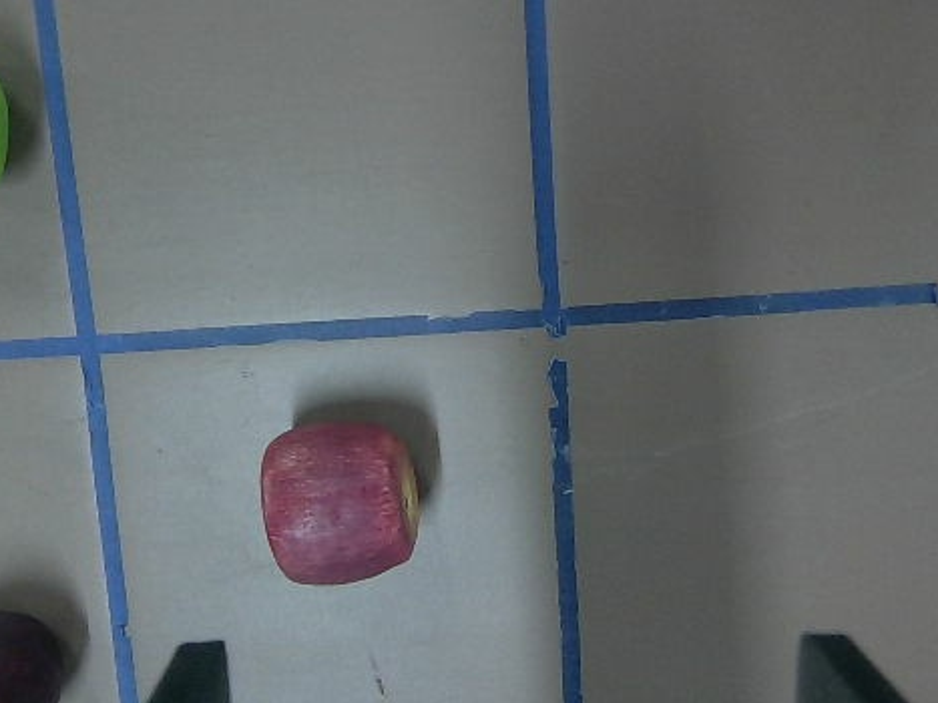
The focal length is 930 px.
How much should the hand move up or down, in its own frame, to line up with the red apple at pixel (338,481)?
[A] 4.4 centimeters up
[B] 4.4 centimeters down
[B] 4.4 centimeters down
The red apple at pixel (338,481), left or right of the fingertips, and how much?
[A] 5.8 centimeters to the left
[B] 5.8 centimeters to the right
[A] 5.8 centimeters to the left
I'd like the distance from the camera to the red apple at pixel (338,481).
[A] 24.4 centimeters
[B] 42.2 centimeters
[B] 42.2 centimeters
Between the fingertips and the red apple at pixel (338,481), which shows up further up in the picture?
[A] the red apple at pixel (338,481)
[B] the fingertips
[A] the red apple at pixel (338,481)
